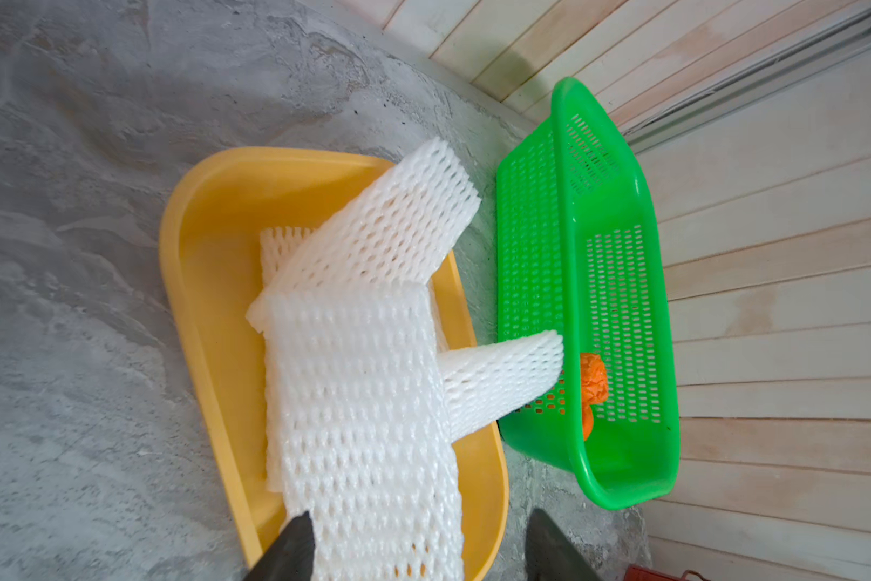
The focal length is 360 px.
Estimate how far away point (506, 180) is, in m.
0.38
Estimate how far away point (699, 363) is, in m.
0.58
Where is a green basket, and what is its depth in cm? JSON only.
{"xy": [616, 304], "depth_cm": 47.8}
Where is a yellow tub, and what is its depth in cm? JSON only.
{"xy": [202, 281], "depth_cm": 18.9}
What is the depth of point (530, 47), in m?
0.40
